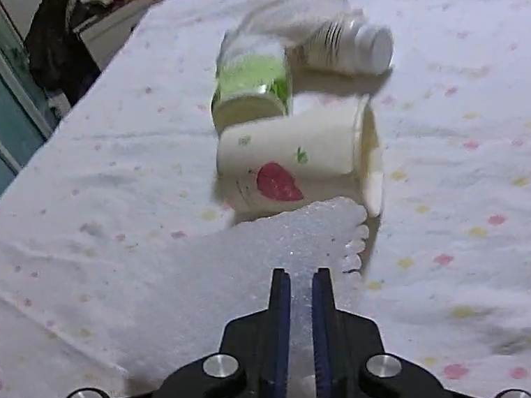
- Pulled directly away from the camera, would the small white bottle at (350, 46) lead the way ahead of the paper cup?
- yes
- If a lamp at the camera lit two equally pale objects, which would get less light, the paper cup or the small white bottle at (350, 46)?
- the small white bottle
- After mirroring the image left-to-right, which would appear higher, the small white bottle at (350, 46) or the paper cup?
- the small white bottle
